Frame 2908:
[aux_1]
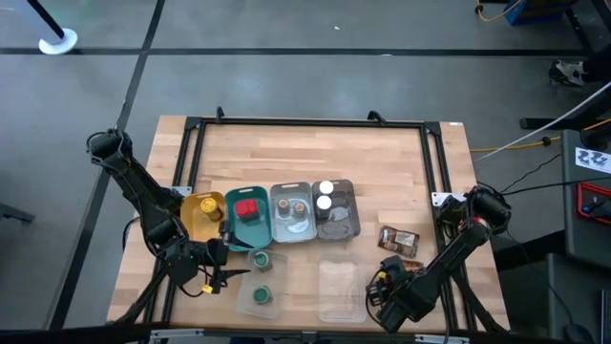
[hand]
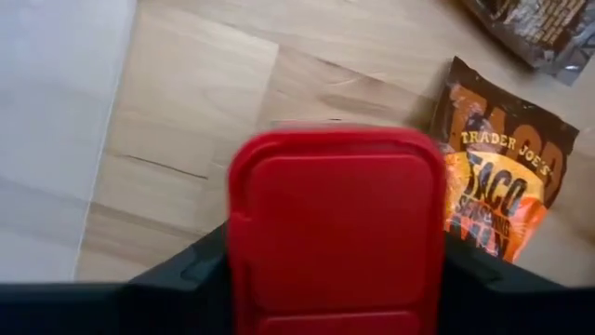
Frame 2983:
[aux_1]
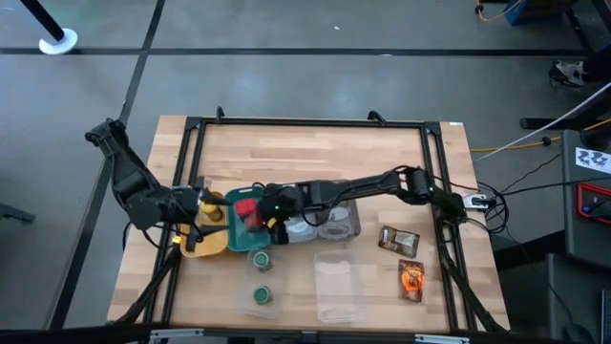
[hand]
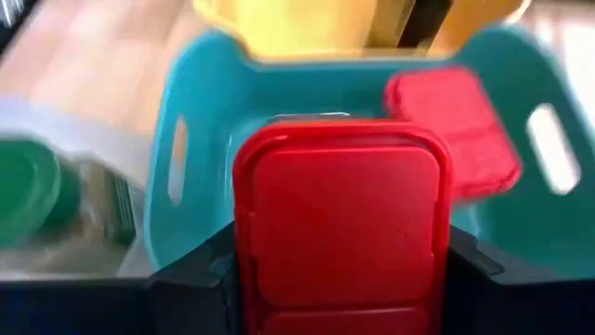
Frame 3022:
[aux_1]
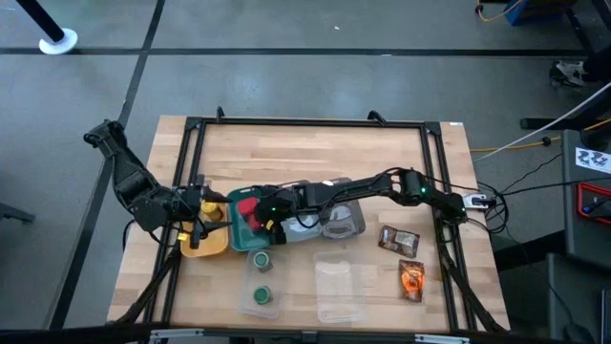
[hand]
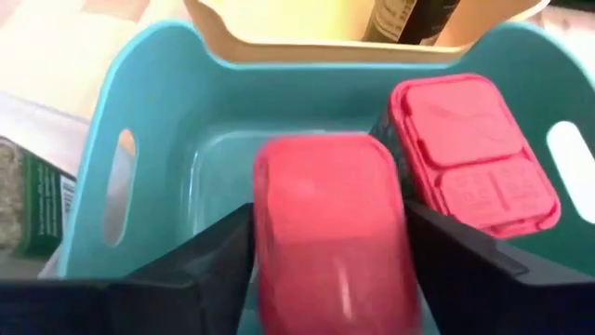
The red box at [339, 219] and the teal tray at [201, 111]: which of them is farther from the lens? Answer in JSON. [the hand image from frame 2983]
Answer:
{"estimate": "teal tray"}
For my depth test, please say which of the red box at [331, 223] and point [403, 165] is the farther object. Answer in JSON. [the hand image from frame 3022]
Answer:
{"estimate": "point [403, 165]"}
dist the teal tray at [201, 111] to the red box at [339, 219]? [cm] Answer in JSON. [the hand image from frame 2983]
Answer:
{"estimate_cm": 13.9}
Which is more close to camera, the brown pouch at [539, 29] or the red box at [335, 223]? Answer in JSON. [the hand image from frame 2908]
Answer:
{"estimate": "red box"}
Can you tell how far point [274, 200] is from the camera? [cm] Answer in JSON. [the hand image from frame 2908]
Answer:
{"estimate_cm": 6.5}
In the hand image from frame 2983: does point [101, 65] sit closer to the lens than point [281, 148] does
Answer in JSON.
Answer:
{"estimate": false}
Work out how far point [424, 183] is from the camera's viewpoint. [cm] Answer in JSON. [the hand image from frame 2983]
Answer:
{"estimate_cm": 6.2}
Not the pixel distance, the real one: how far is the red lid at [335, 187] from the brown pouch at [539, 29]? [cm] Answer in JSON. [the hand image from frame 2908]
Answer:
{"estimate_cm": 14.3}
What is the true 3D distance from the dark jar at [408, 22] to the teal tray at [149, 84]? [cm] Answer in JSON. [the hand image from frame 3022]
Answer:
{"estimate_cm": 14.8}
